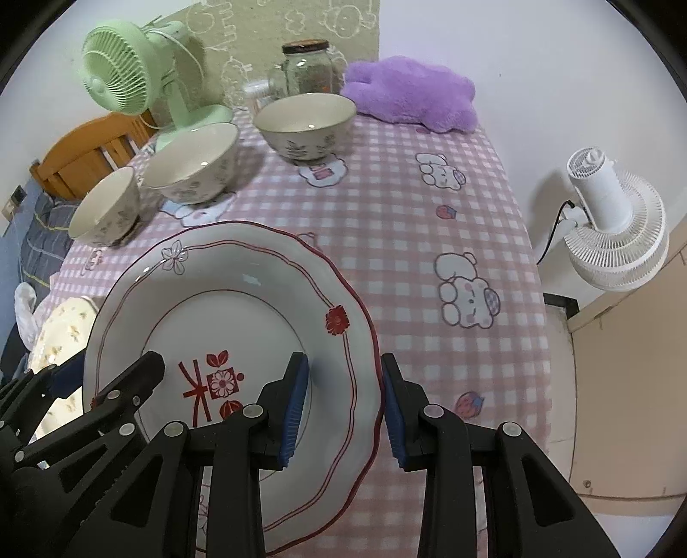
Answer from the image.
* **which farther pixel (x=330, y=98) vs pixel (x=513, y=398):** Pixel (x=330, y=98).
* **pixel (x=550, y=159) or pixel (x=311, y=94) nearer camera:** Pixel (x=311, y=94).
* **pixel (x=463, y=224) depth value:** 260 mm.
